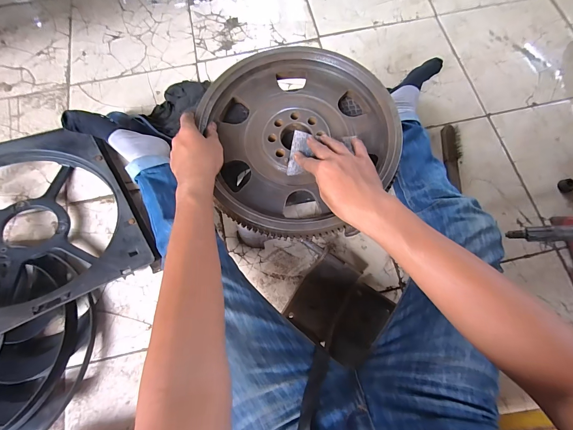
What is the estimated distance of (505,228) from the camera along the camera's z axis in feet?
2.391

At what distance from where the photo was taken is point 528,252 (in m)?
0.709

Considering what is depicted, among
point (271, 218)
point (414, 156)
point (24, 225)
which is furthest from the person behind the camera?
point (24, 225)

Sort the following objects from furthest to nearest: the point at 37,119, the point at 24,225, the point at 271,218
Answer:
the point at 37,119 → the point at 24,225 → the point at 271,218

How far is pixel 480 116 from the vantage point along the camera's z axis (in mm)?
821

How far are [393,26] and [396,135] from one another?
71.4cm

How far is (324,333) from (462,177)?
1.801 feet

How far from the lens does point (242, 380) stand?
1.341 feet

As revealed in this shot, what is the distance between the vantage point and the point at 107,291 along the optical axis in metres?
0.699

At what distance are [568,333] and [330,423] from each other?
0.278 m

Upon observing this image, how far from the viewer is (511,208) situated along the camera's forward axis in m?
0.744

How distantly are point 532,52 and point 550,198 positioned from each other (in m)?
0.477

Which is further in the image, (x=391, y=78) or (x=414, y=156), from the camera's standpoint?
(x=391, y=78)

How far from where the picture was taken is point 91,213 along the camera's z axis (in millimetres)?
763

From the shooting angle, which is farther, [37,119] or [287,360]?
[37,119]

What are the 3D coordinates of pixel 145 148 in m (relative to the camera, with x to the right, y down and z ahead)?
(-0.351, -0.166, 0.713)

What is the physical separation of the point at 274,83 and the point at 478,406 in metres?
0.558

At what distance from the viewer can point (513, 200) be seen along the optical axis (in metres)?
0.746

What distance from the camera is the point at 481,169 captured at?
79.4 cm

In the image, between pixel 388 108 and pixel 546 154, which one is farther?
pixel 546 154

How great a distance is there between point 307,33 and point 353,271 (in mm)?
765

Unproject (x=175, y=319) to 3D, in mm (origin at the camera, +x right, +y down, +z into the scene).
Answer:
(-94, 88, 240)

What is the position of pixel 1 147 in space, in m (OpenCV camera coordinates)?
(-0.699, -0.165, 0.700)
